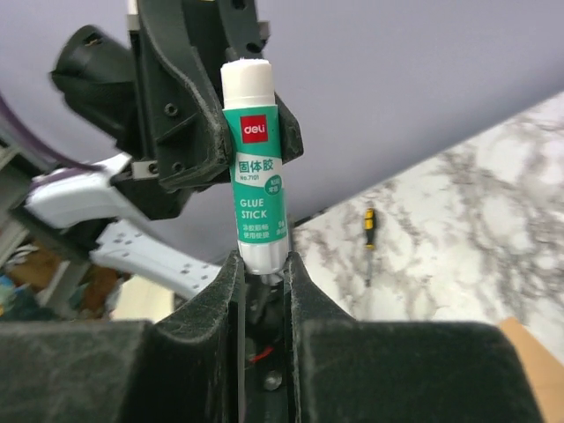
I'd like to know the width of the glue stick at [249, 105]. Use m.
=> 0.02m.
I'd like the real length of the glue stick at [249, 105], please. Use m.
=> 0.07m.
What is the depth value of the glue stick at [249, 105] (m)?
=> 0.11m.
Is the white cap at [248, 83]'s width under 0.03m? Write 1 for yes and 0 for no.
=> 1
